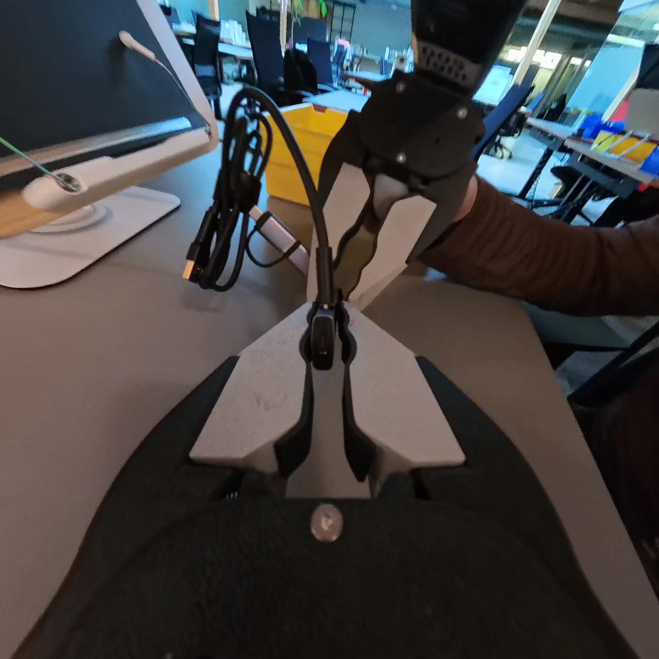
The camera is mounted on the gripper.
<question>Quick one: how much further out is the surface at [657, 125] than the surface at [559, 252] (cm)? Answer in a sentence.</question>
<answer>The surface at [657, 125] sits deeper in the scene than the surface at [559, 252], by 132.3cm.</answer>
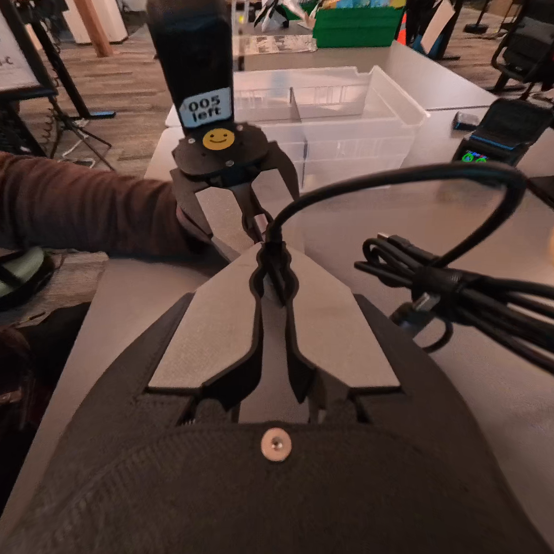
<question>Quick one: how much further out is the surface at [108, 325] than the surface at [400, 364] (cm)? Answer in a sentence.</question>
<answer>The surface at [108, 325] sits deeper in the scene than the surface at [400, 364], by 18.3cm.</answer>
